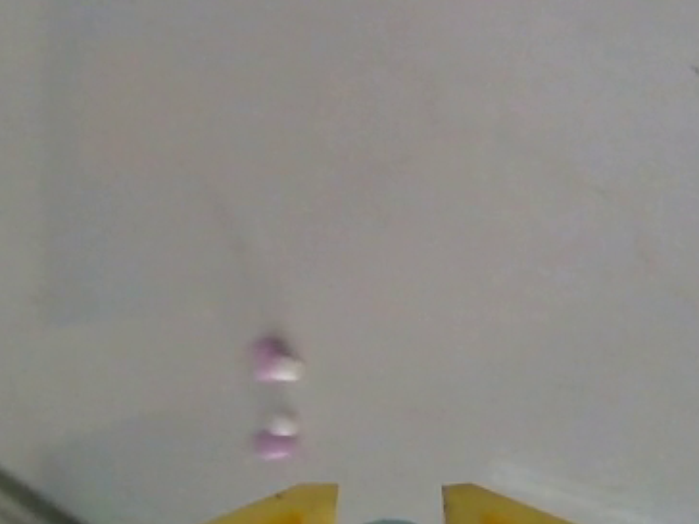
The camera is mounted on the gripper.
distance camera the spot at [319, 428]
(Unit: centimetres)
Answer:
Roughly 36.5 centimetres.
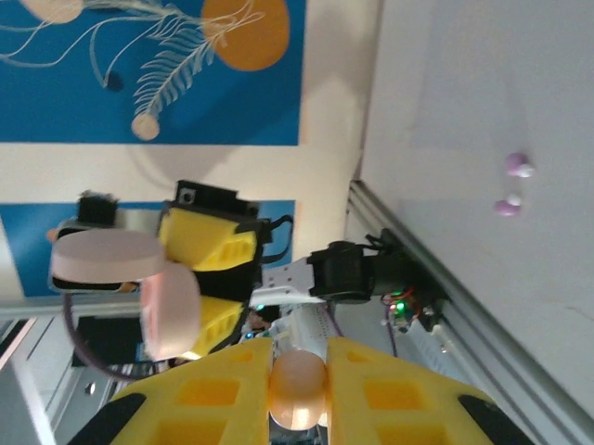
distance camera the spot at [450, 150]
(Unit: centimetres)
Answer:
Roughly 45.0 centimetres.
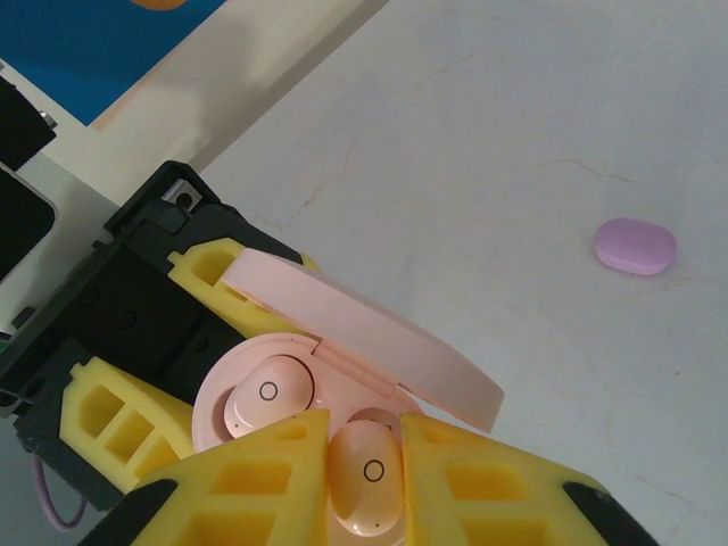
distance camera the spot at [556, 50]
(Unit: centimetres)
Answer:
Roughly 51.4 centimetres.
